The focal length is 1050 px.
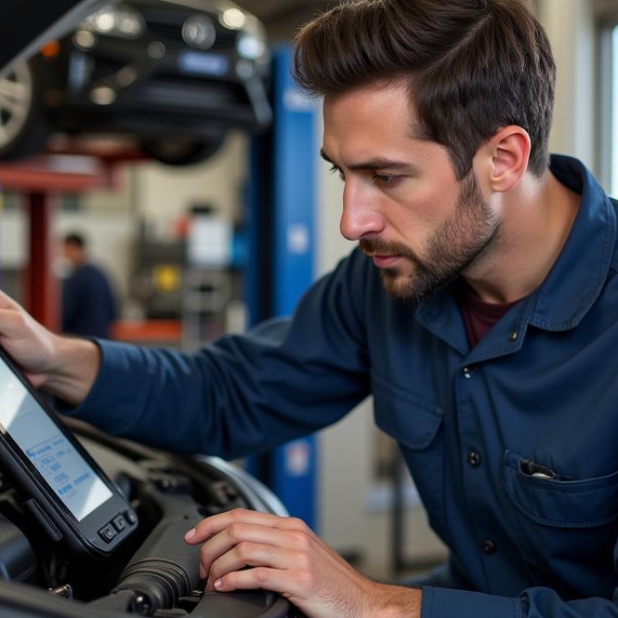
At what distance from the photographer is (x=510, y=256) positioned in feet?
4.45

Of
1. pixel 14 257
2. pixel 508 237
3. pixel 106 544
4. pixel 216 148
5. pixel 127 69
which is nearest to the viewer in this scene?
pixel 106 544

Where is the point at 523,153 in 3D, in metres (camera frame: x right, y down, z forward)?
(0.26, -0.19, 1.29)

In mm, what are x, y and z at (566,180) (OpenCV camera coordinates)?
(348, -173, 1442)

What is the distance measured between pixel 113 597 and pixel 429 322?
636mm

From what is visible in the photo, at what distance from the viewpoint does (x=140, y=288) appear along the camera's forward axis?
35.8 ft

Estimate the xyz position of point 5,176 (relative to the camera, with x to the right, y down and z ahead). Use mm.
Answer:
(-1192, -522, 4083)

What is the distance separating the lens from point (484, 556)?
1.35m

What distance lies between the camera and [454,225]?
128 cm

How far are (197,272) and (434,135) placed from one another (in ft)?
29.8

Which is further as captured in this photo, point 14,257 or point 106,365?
point 14,257

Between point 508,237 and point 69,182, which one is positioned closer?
point 508,237

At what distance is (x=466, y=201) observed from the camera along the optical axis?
4.19 ft

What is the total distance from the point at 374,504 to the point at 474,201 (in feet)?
10.3

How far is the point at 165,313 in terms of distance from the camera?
416 inches

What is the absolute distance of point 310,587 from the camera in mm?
1000

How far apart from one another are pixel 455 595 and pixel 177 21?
9.78 ft

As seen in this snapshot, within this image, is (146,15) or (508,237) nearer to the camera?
(508,237)

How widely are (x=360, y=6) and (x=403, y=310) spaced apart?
1.39 feet

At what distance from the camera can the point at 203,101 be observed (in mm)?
3681

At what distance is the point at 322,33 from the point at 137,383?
21.6 inches

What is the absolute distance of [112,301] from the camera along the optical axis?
264 inches

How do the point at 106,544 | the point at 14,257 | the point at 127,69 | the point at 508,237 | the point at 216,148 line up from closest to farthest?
the point at 106,544
the point at 508,237
the point at 127,69
the point at 216,148
the point at 14,257
